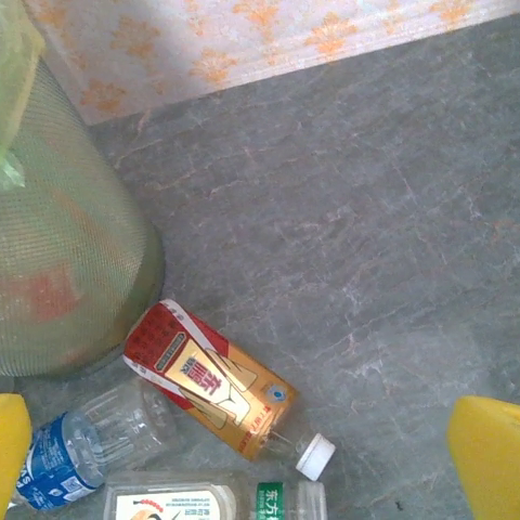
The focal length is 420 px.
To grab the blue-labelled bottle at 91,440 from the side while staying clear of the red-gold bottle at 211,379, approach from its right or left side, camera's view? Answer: left
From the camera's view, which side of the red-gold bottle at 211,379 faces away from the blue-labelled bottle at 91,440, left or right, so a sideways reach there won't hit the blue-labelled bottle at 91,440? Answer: right
